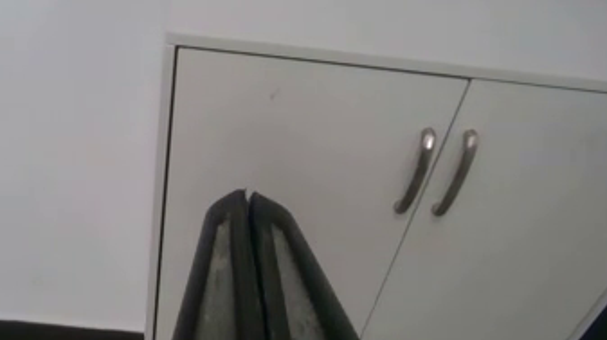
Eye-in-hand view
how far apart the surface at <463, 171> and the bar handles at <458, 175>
About 0.006 metres apart.
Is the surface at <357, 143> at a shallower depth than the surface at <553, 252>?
yep
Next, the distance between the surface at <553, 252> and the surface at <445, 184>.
Roughly 0.152 metres.
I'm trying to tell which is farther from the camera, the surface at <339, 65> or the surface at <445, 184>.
The surface at <445, 184> is further away.
